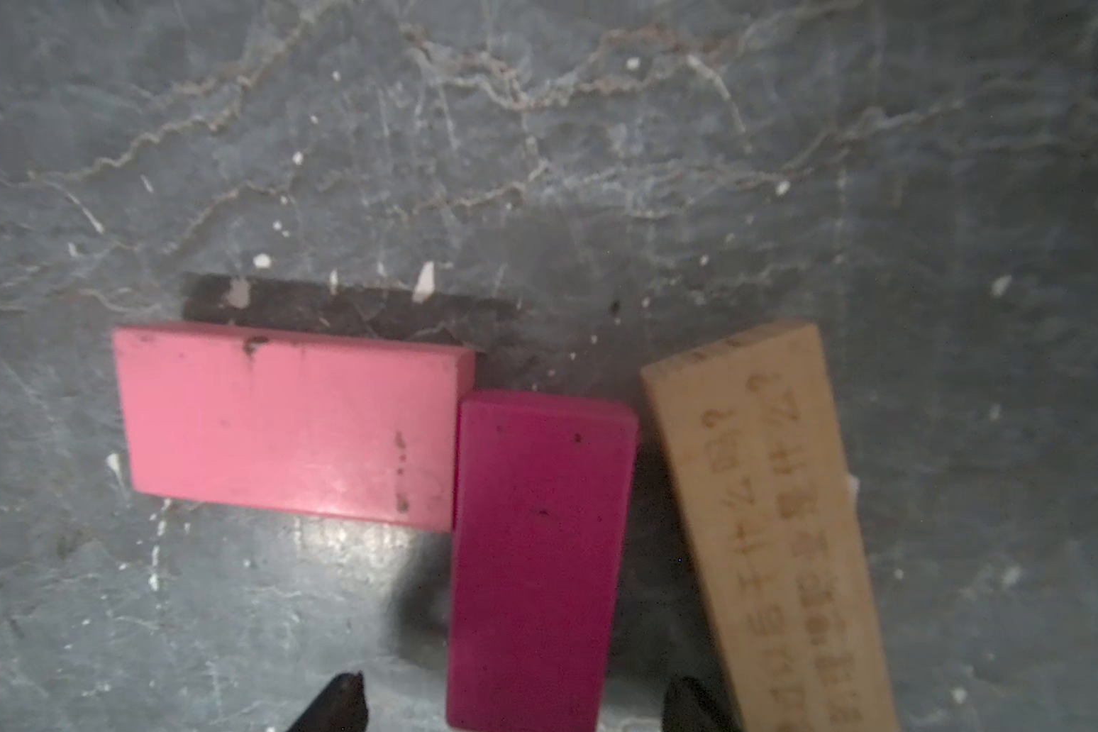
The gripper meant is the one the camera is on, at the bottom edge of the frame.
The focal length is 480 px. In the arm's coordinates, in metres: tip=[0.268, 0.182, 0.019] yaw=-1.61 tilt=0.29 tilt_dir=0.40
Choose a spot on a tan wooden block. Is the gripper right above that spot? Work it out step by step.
Tan wooden block: pixel (742, 400)
Going straight down, the gripper lands at: (524, 697)
Offset right in the picture ≈ 0.034 m
Offset up in the picture ≈ 0.057 m
Picture right, in the arm's axes = (cos(yaw), sin(yaw)) = (cos(-1.61), sin(-1.61)) = (-0.039, -0.999)
Picture up, in the arm's axes = (-sin(yaw), cos(yaw)) = (0.999, -0.039)
Move = offset right · picture right + offset up · picture up = 0.034 · (-0.039, -0.999) + 0.057 · (0.999, -0.039) = (0.056, -0.036) m
Goal = tip + move = (0.268, 0.182) + (0.056, -0.036) = (0.324, 0.146) m
Length of the move = √(0.056² + (-0.036)²) = 0.067 m
Lined up (within 0.02 m)? 0.067 ≥ 0.02, so no
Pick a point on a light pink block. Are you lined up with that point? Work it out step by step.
Light pink block: pixel (284, 420)
Going straight down, the gripper lands at: (524, 697)
Offset right in the picture ≈ -0.040 m
Offset up in the picture ≈ 0.052 m
Picture right, in the arm's axes = (cos(yaw), sin(yaw)) = (cos(-1.61), sin(-1.61)) = (-0.039, -0.999)
Picture up, in the arm's axes = (-sin(yaw), cos(yaw)) = (0.999, -0.039)
Move = offset right · picture right + offset up · picture up = -0.040 · (-0.039, -0.999) + 0.052 · (0.999, -0.039) = (0.054, 0.038) m
Goal = tip + move = (0.268, 0.182) + (0.054, 0.038) = (0.322, 0.220) m
Length of the move = √(0.054² + 0.038²) = 0.066 m
Lined up (within 0.02 m)? 0.066 ≥ 0.02, so no
